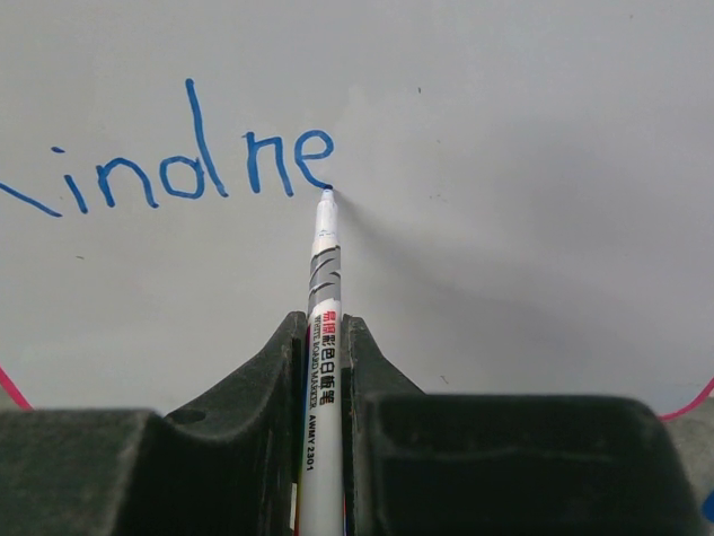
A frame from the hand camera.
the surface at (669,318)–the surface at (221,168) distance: 9.6 inches
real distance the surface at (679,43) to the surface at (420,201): 4.0 inches
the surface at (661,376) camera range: 12.0 inches
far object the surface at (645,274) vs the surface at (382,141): the surface at (645,274)
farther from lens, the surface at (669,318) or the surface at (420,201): the surface at (669,318)
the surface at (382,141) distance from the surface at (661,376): 9.7 inches
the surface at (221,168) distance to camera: 7.0 inches
